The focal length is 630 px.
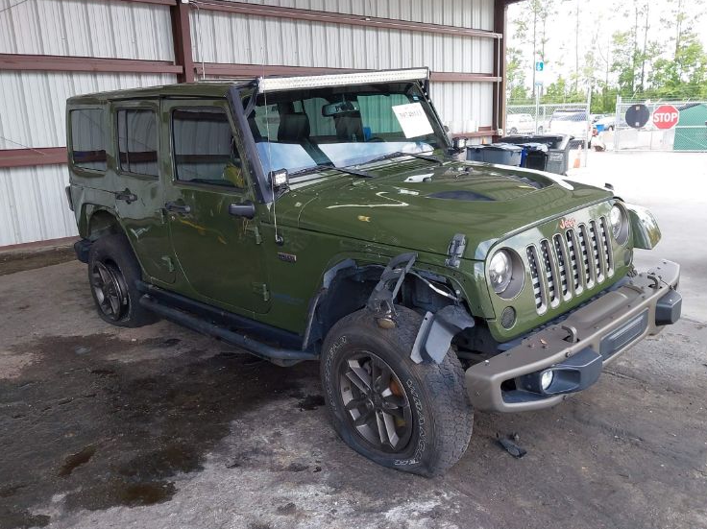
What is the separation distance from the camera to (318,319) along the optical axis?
351cm

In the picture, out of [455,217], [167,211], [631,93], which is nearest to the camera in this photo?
[455,217]

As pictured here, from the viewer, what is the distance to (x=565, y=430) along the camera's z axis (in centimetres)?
355

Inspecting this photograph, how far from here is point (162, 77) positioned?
10291 mm

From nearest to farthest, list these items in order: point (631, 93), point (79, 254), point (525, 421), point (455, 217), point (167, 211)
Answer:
point (455, 217), point (525, 421), point (167, 211), point (79, 254), point (631, 93)

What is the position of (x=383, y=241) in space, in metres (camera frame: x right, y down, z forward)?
(0.15, -0.11, 3.07)

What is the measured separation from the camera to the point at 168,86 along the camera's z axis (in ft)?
14.1

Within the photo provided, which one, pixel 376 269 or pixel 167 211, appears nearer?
pixel 376 269

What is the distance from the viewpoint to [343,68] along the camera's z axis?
12346 millimetres

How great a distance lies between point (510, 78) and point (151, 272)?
52.5 meters

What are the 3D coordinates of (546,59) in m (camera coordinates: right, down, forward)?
(16.59, -17.69, 54.05)

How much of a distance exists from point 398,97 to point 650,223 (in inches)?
74.2

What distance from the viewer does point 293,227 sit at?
347 cm

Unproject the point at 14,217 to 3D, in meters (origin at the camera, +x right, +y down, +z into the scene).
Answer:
(-4.93, -0.68, 9.34)

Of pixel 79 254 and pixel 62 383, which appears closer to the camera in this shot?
pixel 62 383

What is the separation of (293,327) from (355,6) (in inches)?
402

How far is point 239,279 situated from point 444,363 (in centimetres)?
158

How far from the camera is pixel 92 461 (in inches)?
136

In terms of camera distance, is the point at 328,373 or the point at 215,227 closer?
the point at 328,373

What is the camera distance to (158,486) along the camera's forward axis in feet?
10.5

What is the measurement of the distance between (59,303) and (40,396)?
242 cm

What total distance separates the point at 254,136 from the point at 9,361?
9.62 feet

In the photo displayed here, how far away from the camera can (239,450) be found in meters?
3.50
